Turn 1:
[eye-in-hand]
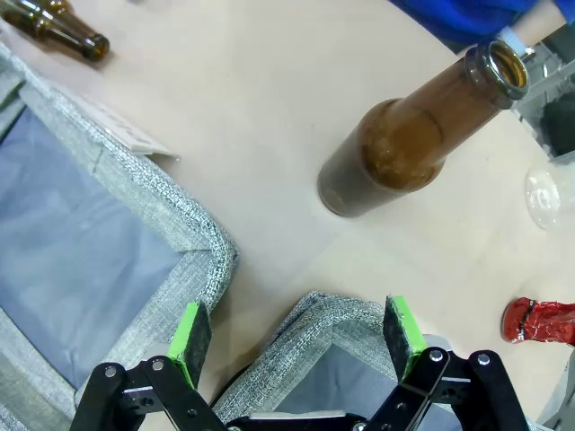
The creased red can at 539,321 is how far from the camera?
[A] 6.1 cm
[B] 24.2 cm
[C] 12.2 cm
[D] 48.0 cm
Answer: B
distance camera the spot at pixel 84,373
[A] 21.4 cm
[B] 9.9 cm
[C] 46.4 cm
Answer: A
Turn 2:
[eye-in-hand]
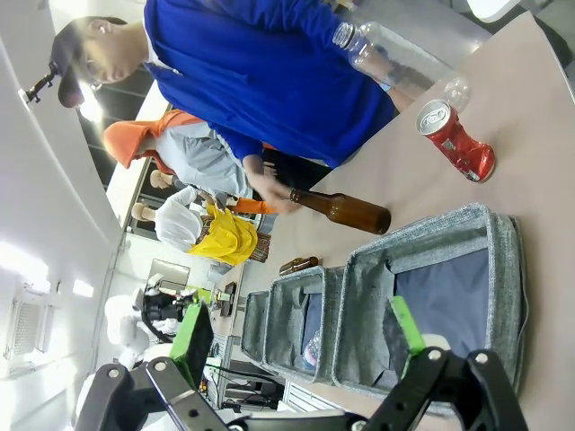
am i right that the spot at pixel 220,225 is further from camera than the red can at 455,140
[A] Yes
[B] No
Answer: A
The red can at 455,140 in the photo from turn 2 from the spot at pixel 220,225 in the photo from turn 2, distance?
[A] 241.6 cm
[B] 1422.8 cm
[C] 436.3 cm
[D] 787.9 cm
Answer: A
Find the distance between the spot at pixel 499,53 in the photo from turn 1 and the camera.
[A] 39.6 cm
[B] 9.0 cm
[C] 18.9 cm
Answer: B
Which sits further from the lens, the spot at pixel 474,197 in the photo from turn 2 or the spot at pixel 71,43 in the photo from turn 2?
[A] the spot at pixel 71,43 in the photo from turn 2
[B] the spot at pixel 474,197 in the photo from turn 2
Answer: A
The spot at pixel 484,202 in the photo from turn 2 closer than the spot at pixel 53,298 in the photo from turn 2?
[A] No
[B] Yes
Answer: B
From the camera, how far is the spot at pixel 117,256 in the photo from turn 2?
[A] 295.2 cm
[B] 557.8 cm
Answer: B
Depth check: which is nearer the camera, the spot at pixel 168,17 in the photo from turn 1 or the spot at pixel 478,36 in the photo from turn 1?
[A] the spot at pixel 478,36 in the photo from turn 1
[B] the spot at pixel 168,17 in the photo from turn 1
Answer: B
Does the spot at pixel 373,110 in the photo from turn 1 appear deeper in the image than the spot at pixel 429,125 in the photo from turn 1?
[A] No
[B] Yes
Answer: B
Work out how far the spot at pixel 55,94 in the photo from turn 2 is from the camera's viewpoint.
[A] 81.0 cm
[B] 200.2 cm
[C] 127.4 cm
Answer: B
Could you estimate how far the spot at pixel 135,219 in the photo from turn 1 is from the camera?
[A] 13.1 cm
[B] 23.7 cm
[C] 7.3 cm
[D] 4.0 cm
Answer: B
